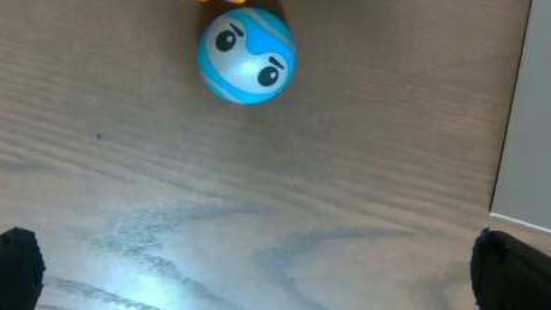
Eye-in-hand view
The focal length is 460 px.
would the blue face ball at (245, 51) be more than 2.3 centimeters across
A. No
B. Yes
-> B
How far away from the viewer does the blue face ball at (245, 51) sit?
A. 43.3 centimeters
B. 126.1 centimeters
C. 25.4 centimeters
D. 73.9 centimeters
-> C
